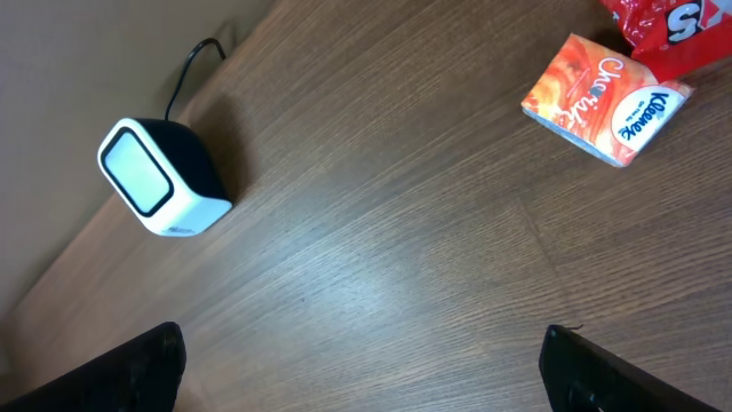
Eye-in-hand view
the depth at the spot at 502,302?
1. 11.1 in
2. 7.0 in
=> 1
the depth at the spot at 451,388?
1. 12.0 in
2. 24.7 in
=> 1
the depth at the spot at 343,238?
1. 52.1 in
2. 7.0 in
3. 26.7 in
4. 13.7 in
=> 4
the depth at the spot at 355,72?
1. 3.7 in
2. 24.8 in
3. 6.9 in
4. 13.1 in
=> 4
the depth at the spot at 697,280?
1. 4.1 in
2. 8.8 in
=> 2
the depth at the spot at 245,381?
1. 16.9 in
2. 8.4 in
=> 1
